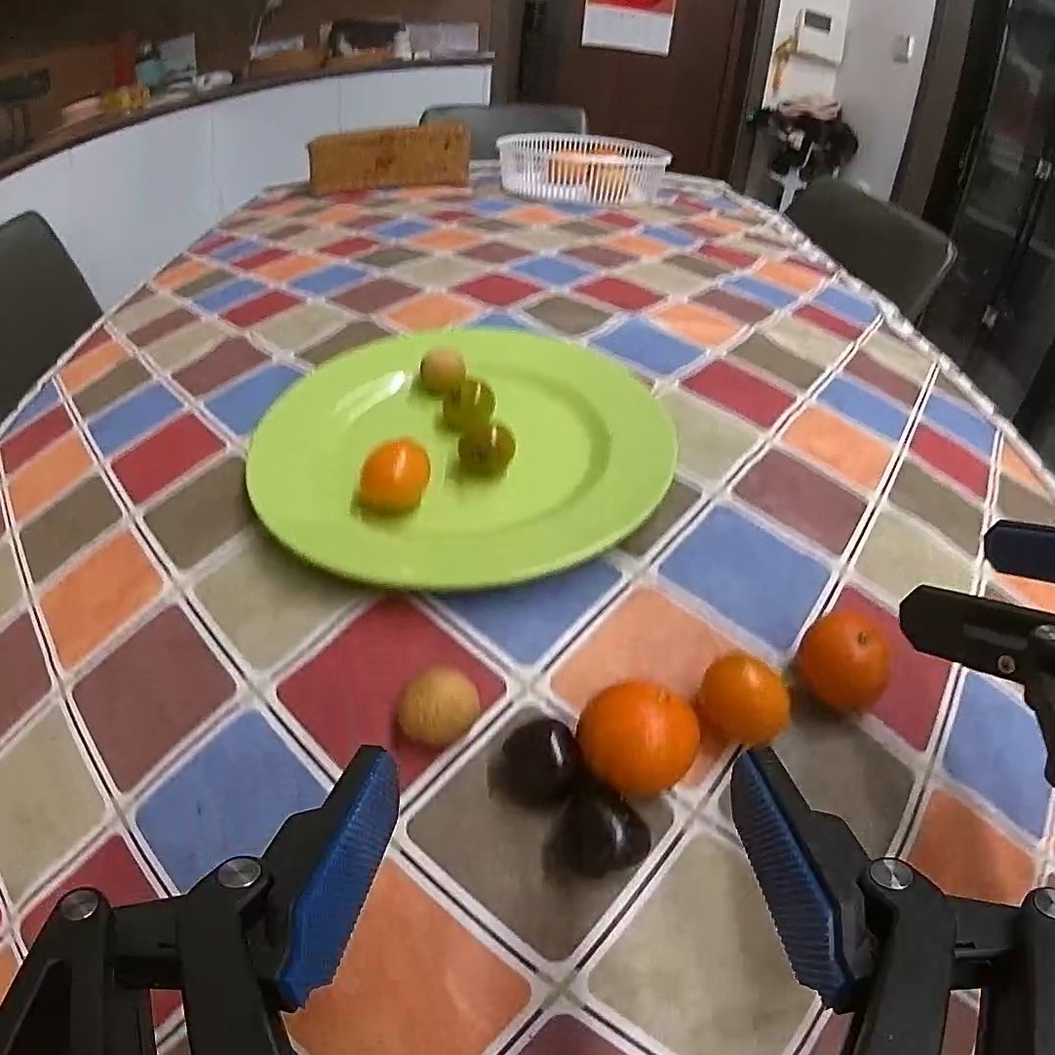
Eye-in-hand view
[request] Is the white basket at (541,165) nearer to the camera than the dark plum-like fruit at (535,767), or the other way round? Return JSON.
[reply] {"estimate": "dark plum-like fruit"}
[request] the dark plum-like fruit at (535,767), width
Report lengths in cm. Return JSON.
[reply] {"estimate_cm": 3.0}
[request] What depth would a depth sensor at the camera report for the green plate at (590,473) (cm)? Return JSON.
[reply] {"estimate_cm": 29.1}
